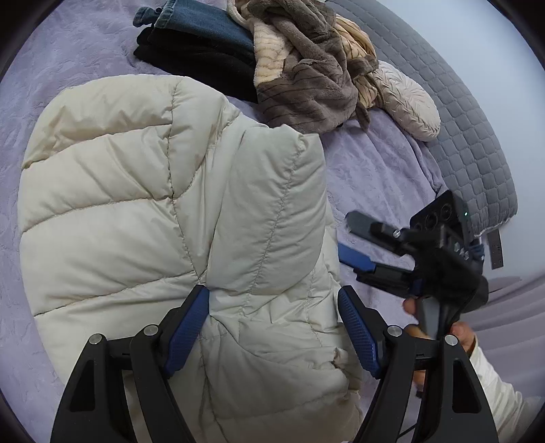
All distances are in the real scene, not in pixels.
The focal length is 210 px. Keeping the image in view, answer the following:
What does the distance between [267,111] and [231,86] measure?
0.272ft

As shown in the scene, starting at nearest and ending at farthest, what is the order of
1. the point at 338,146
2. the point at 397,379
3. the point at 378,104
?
the point at 397,379, the point at 338,146, the point at 378,104

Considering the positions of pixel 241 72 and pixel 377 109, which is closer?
pixel 241 72

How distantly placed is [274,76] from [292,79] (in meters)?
0.033

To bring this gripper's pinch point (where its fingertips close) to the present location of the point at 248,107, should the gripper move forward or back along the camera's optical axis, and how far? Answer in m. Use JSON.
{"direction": "forward", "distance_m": 0.168}

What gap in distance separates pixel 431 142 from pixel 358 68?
54.8 cm

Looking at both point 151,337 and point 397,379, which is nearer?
point 397,379

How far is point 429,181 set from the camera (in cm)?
53.2

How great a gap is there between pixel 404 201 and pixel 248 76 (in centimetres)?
45.7

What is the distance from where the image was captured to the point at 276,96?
25.3 centimetres

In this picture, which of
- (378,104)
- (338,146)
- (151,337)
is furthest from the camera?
(378,104)

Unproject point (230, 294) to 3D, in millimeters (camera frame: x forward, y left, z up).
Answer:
(110, 24, -35)

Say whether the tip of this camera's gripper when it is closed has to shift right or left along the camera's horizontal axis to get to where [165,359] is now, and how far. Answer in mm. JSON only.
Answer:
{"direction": "left", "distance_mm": 39}

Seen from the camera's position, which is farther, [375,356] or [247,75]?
[247,75]

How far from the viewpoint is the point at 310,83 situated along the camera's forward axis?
240 mm

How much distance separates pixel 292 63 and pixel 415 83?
0.657m

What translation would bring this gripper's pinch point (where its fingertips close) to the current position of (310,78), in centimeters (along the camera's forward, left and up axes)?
(10.6, -5.3, 25.2)

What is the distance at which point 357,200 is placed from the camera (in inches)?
14.48

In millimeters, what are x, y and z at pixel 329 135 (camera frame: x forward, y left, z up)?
(387, -115, 197)

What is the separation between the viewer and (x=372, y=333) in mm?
72

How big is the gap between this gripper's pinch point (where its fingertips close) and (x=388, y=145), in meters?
0.574

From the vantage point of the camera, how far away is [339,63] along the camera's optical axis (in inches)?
10.38

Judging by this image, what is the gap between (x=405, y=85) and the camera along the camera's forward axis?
0.476 meters

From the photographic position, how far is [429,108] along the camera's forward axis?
0.499 m

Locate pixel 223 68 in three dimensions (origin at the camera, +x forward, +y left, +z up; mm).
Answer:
(248, 79, 255)

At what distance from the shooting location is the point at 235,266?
0.108 meters

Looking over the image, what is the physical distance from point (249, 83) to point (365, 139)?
0.330m
